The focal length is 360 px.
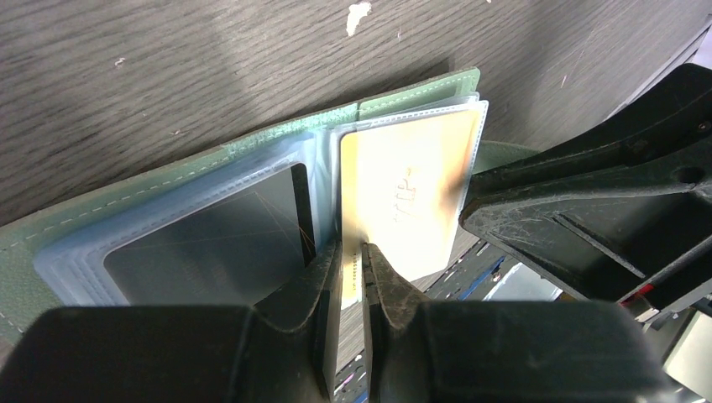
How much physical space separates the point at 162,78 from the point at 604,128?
0.17 m

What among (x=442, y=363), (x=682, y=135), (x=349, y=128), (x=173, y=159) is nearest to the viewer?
(x=442, y=363)

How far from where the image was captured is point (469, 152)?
150 millimetres

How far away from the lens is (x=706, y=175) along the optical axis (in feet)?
0.42

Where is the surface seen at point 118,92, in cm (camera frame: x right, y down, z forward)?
(-5.0, -2.3, 7.5)

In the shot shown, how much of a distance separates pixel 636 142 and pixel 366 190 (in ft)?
0.39

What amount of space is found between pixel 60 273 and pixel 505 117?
0.20 metres

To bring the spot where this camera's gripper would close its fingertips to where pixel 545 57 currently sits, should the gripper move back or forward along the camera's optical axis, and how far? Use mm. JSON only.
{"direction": "forward", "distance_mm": 48}

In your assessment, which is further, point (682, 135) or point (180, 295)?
point (682, 135)

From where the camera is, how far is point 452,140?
0.14 m

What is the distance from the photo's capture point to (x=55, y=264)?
79mm

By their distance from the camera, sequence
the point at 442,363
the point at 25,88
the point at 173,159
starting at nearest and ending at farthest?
the point at 442,363 → the point at 25,88 → the point at 173,159

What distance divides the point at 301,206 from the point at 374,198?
1.28 inches

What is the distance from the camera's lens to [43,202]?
0.249 ft

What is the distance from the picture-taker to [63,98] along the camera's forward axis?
0.229ft

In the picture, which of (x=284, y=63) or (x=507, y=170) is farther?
(x=507, y=170)

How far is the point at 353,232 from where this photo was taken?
14.7 cm

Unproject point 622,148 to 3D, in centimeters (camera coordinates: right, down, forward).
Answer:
(11.4, -2.4, 15.3)

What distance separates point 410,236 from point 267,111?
0.300 ft

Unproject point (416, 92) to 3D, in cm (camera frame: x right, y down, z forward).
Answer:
(2.1, -4.0, 12.9)

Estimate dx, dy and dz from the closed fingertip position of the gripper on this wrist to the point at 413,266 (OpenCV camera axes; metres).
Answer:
(0.031, 0.013, 0.030)

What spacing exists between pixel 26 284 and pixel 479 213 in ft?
0.46

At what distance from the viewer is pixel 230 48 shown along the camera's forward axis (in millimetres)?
86

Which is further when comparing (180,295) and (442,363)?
(180,295)

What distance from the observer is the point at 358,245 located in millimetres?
152

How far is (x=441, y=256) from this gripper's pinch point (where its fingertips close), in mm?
59

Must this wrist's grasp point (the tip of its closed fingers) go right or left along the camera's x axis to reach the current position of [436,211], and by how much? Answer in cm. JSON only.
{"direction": "right", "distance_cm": 3.9}
